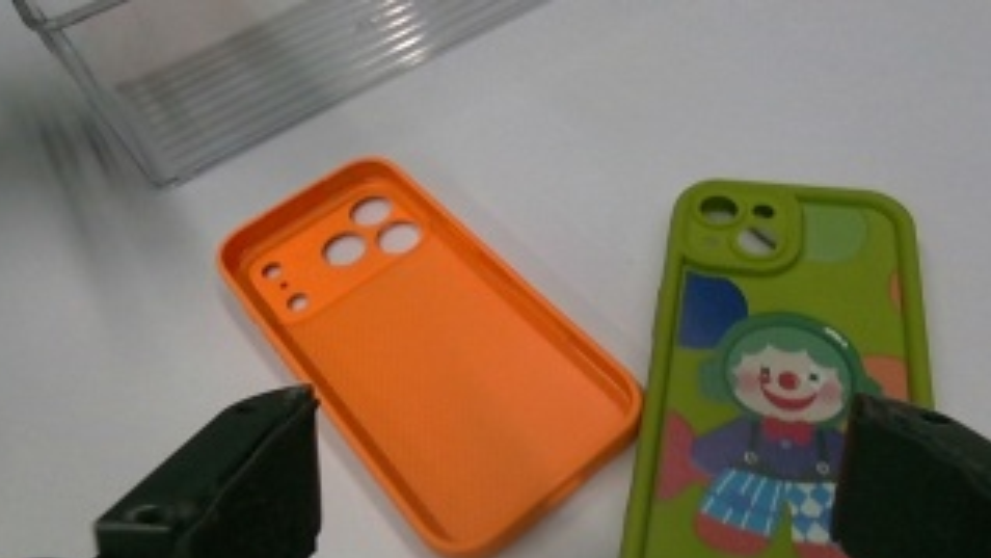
width of the orange case near 428,350 in scene (metres): 0.074
nearest to cam (the green phone case near 780,406|the orange case near 428,350): green phone case
